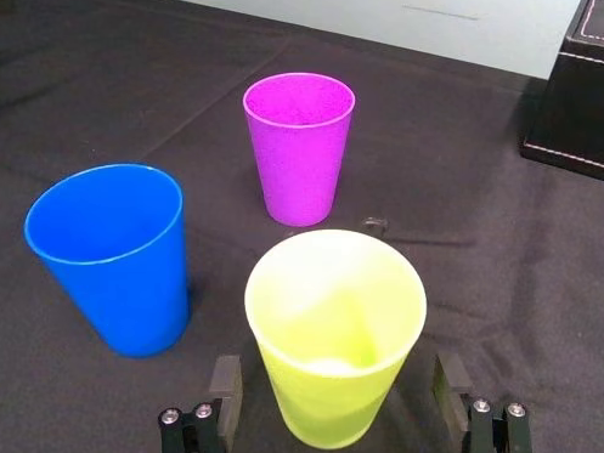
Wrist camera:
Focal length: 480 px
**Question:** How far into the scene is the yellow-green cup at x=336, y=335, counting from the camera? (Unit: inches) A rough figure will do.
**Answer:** 9 in

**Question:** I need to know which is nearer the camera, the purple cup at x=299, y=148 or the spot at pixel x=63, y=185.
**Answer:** the spot at pixel x=63, y=185

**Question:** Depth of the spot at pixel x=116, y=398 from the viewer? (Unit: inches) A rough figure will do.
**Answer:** 9 in

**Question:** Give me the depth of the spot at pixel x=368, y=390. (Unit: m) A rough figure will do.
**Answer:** 0.17 m

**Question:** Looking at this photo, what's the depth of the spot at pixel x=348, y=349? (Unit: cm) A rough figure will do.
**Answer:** 23 cm

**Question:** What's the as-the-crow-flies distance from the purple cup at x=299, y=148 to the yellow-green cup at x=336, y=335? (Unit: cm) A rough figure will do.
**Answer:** 10 cm

